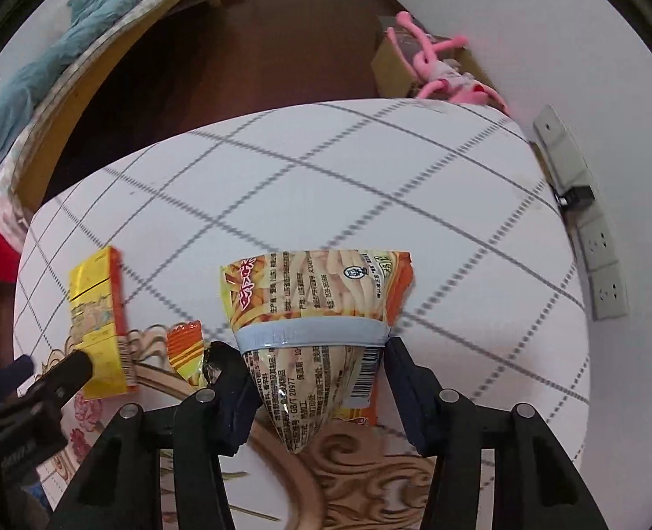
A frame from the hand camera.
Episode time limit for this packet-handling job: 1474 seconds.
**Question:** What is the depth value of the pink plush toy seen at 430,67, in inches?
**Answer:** 20.6 inches

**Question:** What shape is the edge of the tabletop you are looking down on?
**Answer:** The tabletop has a rounded, curved edge.

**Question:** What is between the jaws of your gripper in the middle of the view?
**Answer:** A snack packet with a pale band

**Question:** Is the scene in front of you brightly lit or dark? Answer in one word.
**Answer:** Bright

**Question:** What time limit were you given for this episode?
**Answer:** The time limit for this episode is 1474 seconds.

